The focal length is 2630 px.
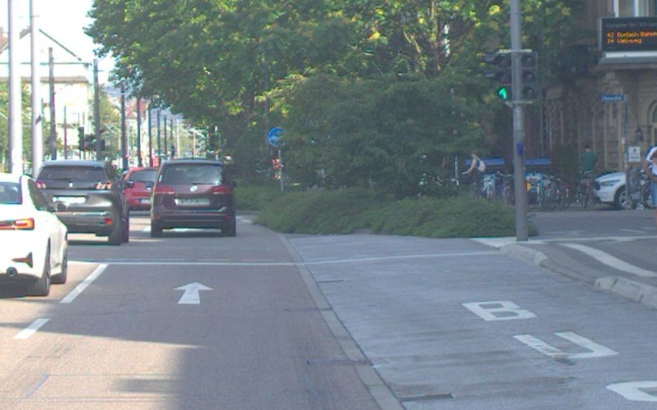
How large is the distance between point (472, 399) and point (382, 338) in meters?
6.41

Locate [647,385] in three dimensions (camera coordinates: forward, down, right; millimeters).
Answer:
(17080, 1157, 2062)

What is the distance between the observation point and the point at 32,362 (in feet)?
67.8

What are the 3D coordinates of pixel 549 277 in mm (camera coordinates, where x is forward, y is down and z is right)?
(32237, 883, 2699)

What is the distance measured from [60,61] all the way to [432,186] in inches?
903

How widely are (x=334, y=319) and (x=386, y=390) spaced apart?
340 inches

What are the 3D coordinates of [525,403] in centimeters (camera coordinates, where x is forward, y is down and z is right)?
(1661, 124, 124)

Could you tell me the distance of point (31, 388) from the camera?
1842 cm

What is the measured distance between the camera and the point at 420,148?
54389mm

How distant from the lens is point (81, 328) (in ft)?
81.6

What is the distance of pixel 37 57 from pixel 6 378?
46.9m

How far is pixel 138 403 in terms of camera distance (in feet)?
56.5

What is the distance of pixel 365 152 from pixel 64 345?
3283 centimetres

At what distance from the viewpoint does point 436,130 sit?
55.1 m

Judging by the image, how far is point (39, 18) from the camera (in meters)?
65.7

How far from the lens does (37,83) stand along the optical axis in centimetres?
6550

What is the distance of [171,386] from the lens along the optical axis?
18594 millimetres
